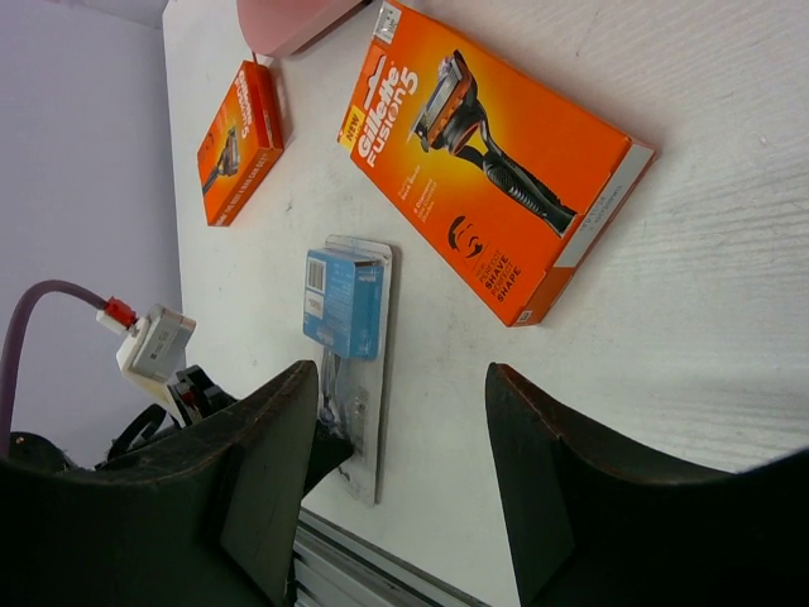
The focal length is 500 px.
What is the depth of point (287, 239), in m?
0.479
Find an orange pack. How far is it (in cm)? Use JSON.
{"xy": [510, 176], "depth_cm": 23.4}
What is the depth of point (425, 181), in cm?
28.2
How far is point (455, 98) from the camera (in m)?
0.261
